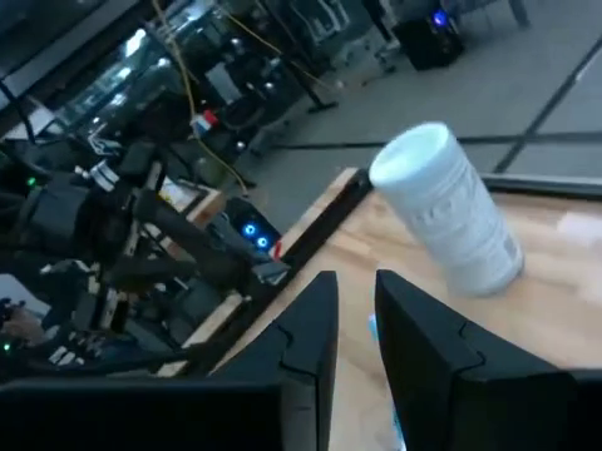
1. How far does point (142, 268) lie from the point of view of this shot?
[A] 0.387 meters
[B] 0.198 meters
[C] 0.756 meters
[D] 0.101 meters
[A] 0.387 meters
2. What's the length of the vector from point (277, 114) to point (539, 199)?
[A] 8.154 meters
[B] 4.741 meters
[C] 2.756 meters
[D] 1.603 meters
[B] 4.741 meters
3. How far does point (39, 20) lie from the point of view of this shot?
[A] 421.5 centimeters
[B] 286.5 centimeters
[A] 421.5 centimeters
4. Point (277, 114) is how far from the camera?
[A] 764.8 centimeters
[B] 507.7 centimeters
[B] 507.7 centimeters
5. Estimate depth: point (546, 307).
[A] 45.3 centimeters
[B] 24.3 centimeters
[A] 45.3 centimeters
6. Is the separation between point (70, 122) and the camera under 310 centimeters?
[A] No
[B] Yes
[A] No
